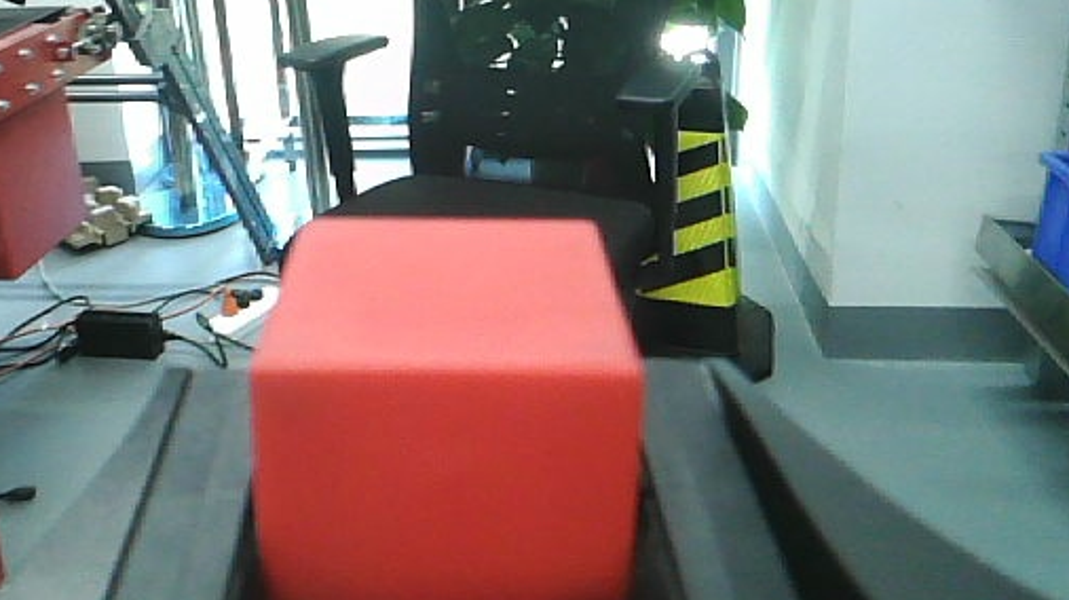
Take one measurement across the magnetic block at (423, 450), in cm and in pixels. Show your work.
Real size ≈ 3.0 cm
Edges: (253, 448), (642, 453)
Apparent size = √((642 − 253)² + (453 − 448)²) = 389 px
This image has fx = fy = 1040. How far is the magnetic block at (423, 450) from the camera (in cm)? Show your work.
Distance = focal length × real size ÷ apparent size = 1040 × 3.0 ÷ 389 = 8.0 cm
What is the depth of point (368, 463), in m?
0.08
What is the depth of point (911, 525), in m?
0.08
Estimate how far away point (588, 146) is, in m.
1.66
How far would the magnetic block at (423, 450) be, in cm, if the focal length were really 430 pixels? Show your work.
Distance = focal length × real size ÷ apparent size = 430 × 3.0 ÷ 389 = 3.3 cm
